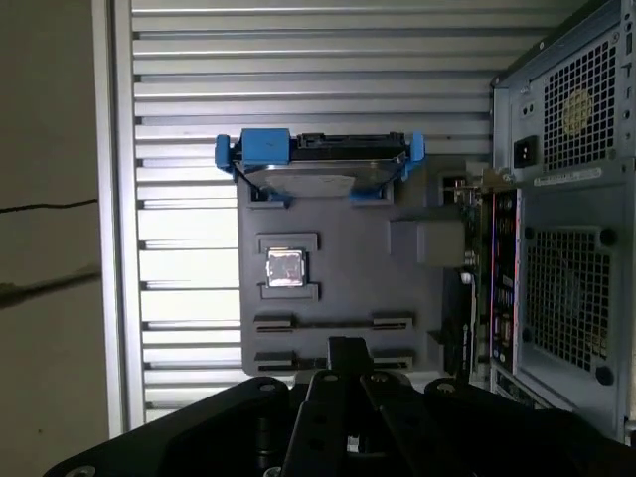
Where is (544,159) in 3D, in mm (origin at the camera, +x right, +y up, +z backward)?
(180, 67, -311)

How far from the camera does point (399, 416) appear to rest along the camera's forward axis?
90 millimetres

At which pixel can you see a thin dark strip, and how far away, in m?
(333, 323), 0.374 m

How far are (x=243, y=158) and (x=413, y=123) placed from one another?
217mm

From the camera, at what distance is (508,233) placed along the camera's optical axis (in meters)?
0.341

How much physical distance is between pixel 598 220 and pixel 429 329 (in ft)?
0.595

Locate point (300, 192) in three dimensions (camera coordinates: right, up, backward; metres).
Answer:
(-0.015, 0.042, -0.325)

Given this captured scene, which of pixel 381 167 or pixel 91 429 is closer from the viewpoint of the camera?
pixel 381 167

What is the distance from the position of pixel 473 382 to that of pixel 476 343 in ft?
0.346

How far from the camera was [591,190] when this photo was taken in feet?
0.784

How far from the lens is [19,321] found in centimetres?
118.6

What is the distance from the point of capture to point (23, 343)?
1190 millimetres

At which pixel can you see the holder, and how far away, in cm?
[426, 298], 37.3 cm

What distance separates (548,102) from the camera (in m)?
0.304

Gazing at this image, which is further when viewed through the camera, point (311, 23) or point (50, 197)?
point (50, 197)

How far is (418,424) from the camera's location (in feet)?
0.284

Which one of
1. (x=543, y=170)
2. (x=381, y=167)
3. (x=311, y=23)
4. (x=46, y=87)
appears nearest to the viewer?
(x=381, y=167)

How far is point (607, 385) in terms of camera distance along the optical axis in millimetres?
226

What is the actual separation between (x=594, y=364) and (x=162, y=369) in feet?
1.170
